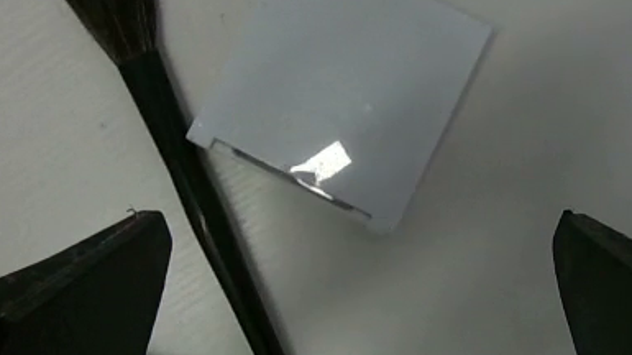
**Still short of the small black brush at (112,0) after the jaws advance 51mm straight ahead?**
Yes.

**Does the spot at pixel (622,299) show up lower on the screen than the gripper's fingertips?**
Yes.

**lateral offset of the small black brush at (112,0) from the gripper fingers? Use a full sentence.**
The left/right gap between the gripper fingers and the small black brush at (112,0) measures 82mm to the left.

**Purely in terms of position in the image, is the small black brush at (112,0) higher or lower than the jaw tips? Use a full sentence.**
In the image, the small black brush at (112,0) appears higher than the jaw tips.

